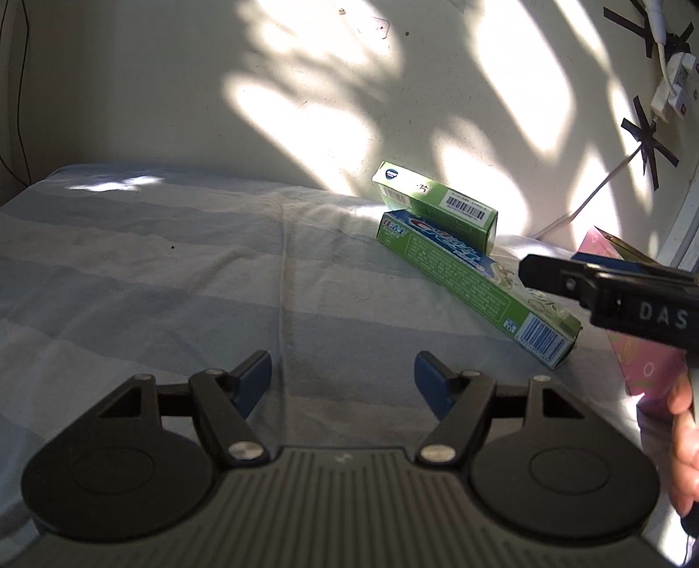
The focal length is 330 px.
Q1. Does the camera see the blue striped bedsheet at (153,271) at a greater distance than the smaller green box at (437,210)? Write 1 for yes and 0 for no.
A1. 0

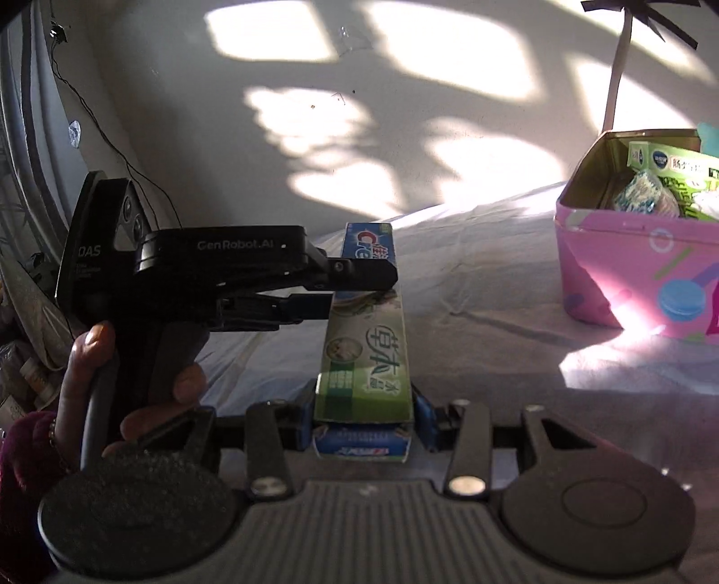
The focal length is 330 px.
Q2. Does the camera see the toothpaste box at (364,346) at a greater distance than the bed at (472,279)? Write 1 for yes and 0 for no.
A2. 0

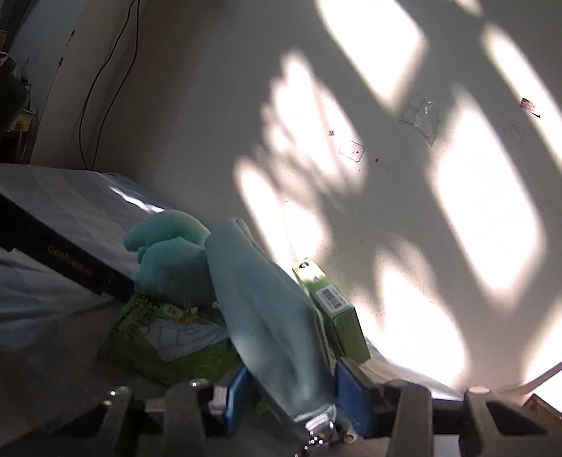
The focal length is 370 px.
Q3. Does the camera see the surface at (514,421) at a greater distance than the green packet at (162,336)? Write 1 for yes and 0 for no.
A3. 0

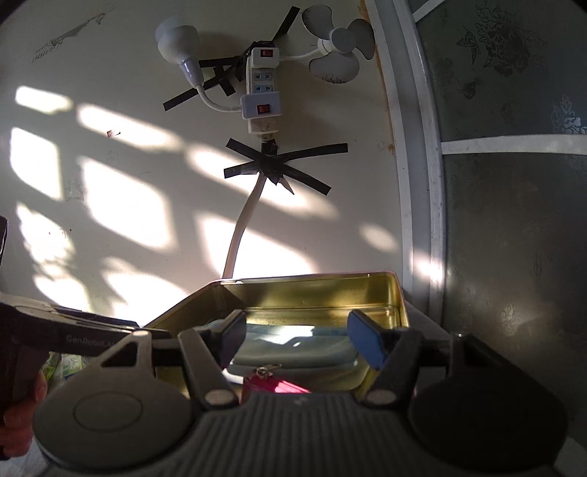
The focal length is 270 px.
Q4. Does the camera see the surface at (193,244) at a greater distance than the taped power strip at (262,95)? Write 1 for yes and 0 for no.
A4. 1

